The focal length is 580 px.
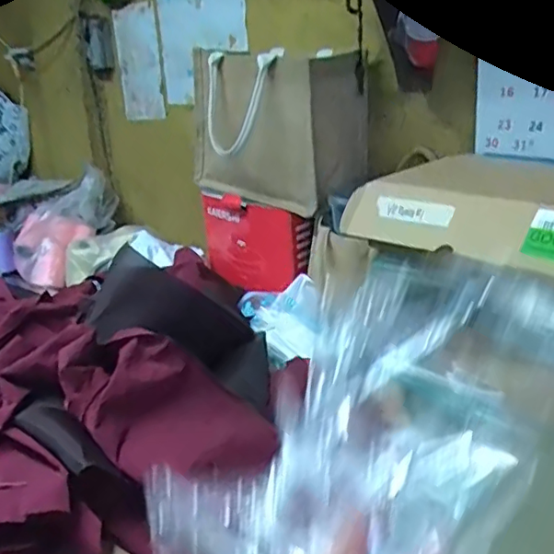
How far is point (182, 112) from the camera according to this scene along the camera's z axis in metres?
1.418

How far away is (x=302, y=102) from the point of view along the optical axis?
2.813 feet

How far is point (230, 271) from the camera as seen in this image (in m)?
1.151

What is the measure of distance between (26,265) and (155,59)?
59.2 centimetres

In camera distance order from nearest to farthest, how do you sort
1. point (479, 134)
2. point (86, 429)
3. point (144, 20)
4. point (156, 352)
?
point (86, 429), point (156, 352), point (479, 134), point (144, 20)

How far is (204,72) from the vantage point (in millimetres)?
1001

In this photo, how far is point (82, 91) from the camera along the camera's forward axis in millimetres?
1591

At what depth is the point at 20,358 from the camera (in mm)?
644

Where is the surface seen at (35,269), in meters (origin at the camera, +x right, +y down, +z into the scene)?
(-0.598, -0.019, 1.444)

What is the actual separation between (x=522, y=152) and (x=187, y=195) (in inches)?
35.74

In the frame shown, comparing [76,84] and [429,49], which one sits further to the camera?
[76,84]

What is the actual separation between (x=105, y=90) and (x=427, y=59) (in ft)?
3.741

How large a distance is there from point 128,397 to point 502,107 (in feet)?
1.933

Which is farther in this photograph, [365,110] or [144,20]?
[144,20]

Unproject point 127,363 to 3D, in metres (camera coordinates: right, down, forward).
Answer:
(-0.156, 0.091, 0.607)

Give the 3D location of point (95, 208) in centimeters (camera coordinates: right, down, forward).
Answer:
(-48.3, -18.2, 155.0)

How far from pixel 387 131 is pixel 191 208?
0.687 m

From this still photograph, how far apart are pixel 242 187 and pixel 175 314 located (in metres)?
0.322

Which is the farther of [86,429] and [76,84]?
[76,84]

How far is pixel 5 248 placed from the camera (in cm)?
149.4

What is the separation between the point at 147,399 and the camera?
0.596m

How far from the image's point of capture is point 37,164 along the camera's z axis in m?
2.202

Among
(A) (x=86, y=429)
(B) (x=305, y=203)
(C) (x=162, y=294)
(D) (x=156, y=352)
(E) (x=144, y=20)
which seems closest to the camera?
(A) (x=86, y=429)
